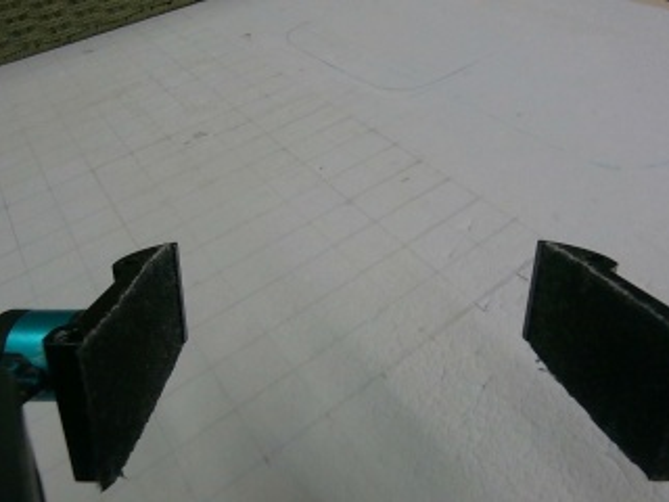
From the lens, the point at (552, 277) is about 3.8 inches away.
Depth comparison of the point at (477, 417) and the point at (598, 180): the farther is the point at (598, 180).
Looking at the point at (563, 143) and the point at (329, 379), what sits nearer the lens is the point at (329, 379).
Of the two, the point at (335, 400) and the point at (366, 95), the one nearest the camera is the point at (335, 400).
